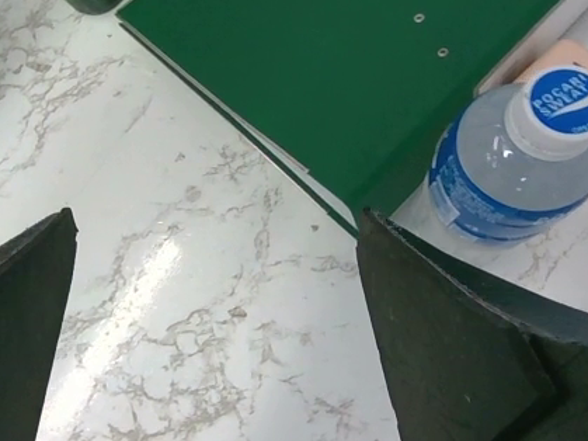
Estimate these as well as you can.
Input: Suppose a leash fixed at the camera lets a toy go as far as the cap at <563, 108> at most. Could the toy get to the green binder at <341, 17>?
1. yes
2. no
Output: 2
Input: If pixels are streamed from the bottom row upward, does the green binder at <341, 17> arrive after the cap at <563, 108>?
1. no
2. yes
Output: 2
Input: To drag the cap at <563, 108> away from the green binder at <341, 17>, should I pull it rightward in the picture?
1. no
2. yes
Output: 2
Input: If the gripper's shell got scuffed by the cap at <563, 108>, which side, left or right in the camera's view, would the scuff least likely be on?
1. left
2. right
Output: 1
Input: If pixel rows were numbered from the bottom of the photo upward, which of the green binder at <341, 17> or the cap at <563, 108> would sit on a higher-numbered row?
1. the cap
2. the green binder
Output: 2
